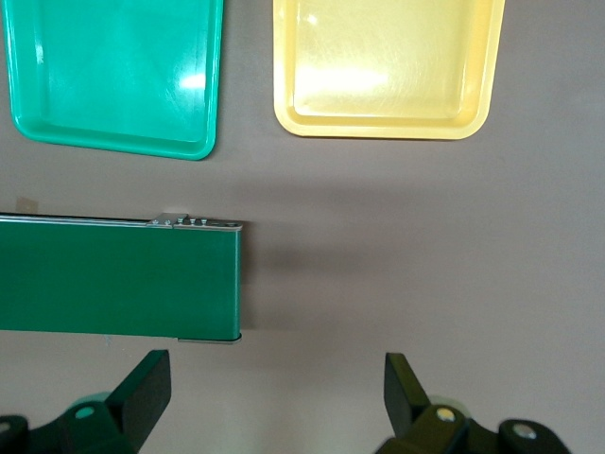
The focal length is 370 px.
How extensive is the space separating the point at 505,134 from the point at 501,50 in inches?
4.10

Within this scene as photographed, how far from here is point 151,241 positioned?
1.457 feet

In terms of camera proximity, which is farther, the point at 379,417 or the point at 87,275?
the point at 379,417

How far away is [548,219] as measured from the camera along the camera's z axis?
0.511 meters

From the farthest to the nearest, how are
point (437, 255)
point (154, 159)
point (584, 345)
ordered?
1. point (584, 345)
2. point (437, 255)
3. point (154, 159)

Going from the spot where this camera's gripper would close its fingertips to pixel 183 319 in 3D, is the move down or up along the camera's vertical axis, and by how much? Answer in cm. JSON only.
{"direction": "down", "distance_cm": 5.8}

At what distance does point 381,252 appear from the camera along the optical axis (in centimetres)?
52.2

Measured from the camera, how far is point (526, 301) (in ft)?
1.780

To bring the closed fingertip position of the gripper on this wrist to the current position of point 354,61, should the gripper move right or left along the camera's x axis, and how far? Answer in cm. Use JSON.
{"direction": "right", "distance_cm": 7.2}

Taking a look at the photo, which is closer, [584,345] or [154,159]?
[154,159]

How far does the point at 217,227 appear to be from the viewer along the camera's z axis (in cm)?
44.4

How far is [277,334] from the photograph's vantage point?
1.822ft

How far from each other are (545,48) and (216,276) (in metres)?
0.502

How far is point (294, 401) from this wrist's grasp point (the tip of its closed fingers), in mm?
477

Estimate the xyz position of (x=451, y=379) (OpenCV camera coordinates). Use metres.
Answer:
(0.232, 0.240, 0.577)

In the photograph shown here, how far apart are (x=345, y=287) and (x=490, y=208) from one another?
0.230 m

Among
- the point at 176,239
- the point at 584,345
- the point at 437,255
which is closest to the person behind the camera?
the point at 176,239

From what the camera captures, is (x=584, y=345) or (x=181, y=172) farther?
(x=584, y=345)

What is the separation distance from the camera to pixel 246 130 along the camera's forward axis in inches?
18.86

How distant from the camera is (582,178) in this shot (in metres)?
0.496

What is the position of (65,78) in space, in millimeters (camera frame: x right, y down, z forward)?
(-305, -191, 461)

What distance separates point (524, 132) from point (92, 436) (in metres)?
0.549

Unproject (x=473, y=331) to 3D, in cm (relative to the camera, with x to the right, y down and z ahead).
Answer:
(25.7, 15.7, 55.5)

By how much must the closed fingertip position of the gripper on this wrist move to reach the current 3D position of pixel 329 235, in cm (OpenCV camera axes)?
(4.5, -5.1, 35.1)

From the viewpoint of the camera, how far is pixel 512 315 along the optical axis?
0.548 m

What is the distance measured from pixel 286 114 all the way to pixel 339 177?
10.8 centimetres

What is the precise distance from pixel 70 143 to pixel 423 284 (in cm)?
51.4
